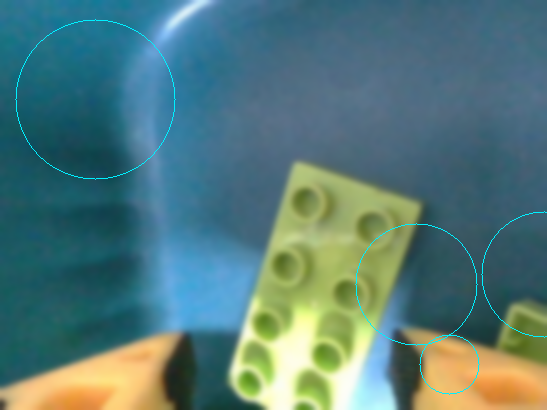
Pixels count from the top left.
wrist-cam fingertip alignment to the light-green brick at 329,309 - 0.009 meters right, 0.004 meters up.
